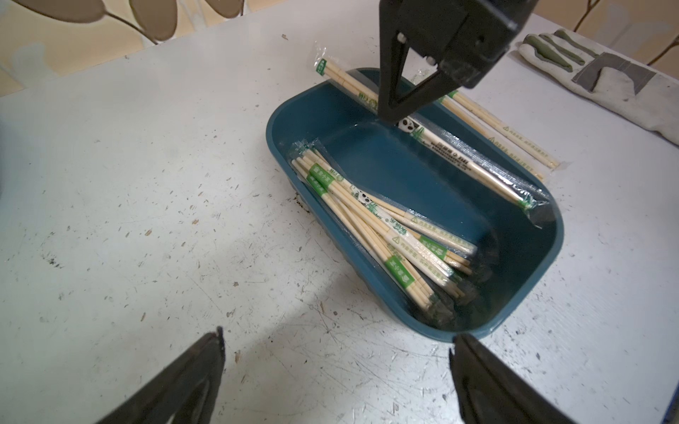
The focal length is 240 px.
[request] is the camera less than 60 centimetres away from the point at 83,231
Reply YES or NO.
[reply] YES
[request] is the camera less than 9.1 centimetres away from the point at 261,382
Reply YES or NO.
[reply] NO
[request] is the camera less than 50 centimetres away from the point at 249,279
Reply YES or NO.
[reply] YES
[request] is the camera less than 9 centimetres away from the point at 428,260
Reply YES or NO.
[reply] NO
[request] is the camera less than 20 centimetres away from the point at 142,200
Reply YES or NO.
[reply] NO
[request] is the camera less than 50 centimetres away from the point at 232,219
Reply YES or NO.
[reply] YES
